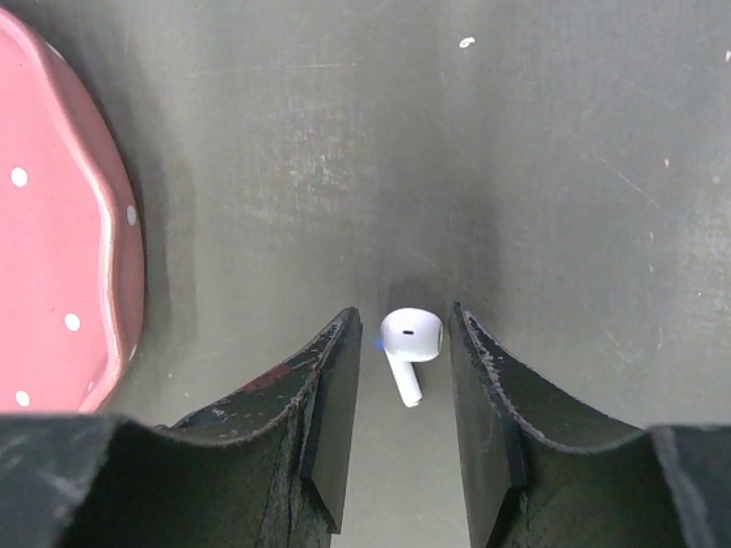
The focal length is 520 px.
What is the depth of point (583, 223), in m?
0.137
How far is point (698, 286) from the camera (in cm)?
13.3
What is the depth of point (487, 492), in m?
0.080
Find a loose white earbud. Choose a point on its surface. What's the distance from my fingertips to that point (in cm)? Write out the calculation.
Where the fingertips would meet: at (406, 320), depth ≈ 14.9 cm
Loose white earbud: at (409, 349), depth ≈ 14.8 cm
Forward = object depth − fingertip depth = 14.8 − 14.9 = -0.1 cm
Right of the fingertips ≈ 0.1 cm
Down from the fingertips ≈ 0.8 cm
Distance = √(forward² + right² + down²) = √((-0.1)² + 0.1² + 0.8²) = 0.8 cm
